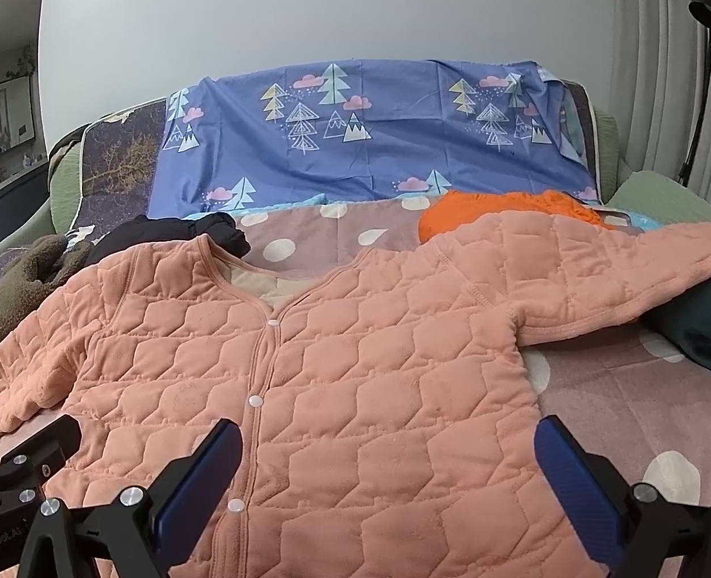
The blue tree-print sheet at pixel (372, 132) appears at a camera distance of 39 in.
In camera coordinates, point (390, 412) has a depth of 9 in.
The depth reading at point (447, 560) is 6 in.
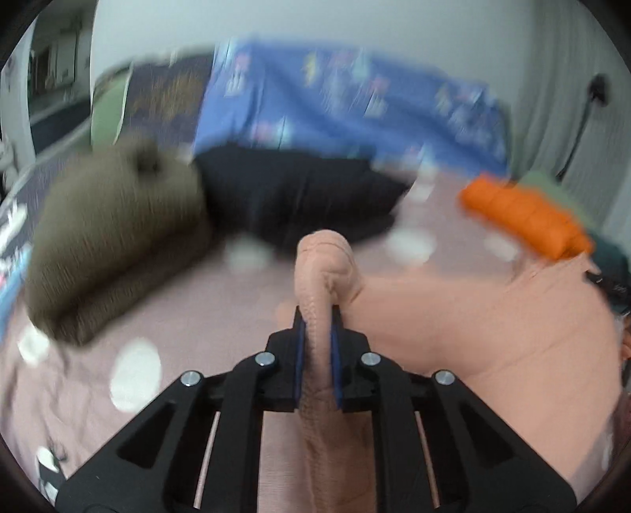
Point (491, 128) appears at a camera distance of 34 in.
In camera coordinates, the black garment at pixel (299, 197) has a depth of 9 in.
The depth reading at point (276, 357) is 3 in.
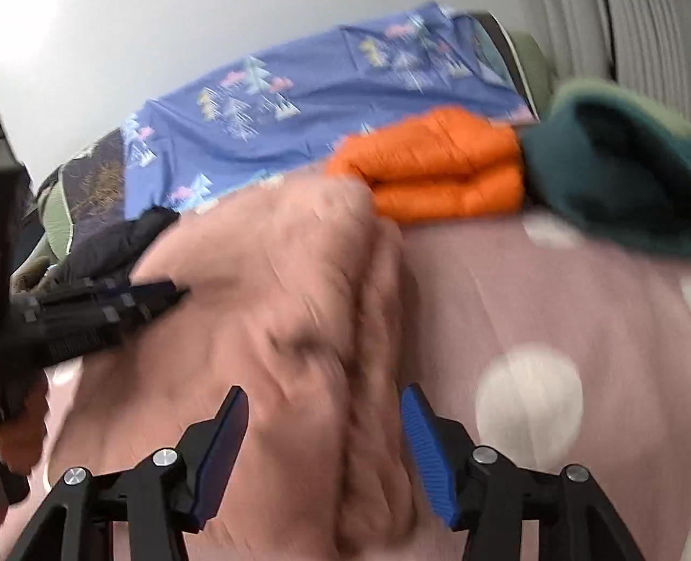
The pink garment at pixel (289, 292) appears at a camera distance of 6 in.
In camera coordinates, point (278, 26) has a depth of 37 in.
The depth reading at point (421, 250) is 12 in.
